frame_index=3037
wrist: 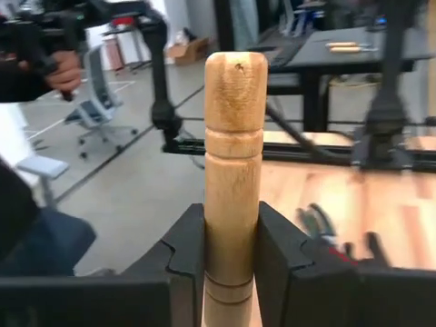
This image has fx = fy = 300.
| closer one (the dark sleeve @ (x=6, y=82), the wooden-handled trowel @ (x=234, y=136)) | wooden-handled trowel |
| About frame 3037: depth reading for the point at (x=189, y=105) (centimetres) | 378.6 |
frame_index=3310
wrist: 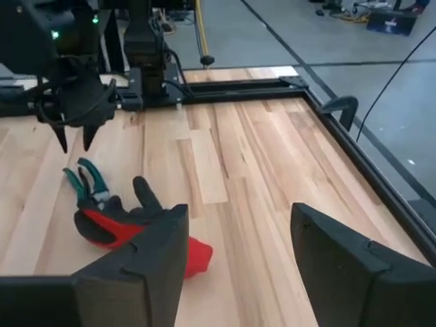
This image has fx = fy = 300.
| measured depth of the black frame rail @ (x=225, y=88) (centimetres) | 73.3 |
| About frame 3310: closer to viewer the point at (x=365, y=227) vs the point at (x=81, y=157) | point at (x=365, y=227) |
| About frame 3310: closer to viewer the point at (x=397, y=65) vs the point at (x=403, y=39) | point at (x=397, y=65) |
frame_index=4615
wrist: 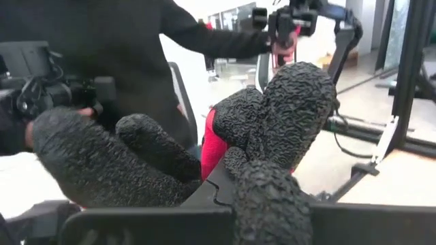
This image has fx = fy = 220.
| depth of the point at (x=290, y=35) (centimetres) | 60.8 |
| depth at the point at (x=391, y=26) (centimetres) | 411.7 |
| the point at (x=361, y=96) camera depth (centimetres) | 340.1 |
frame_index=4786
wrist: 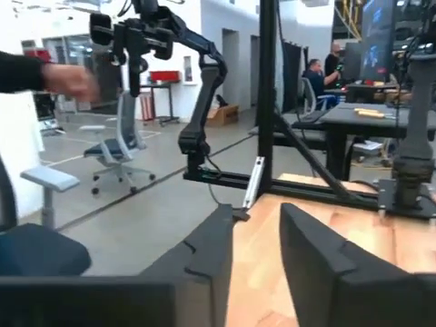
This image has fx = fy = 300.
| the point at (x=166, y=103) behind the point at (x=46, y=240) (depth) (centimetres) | 513.5 |
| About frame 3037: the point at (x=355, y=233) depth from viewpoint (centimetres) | 59.0 |
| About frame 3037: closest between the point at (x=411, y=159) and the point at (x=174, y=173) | point at (x=411, y=159) |
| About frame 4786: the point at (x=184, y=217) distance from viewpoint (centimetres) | 244.2 |
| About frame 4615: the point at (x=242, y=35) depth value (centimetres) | 66.3 |
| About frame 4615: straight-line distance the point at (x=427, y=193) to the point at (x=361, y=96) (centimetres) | 345.3 |
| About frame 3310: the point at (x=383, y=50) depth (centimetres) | 336.0 |
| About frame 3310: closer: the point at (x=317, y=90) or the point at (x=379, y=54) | point at (x=317, y=90) |
